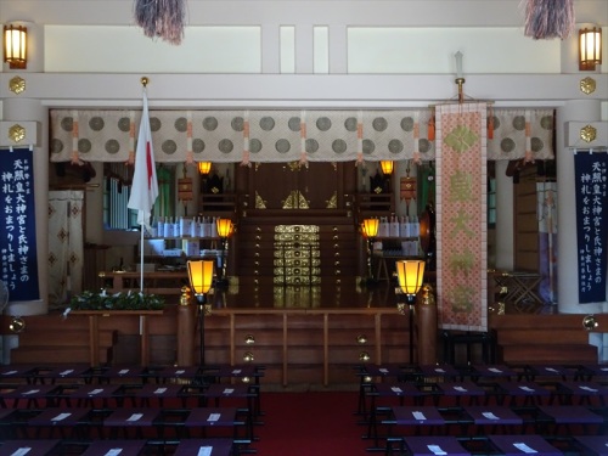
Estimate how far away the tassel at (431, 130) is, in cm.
814.9
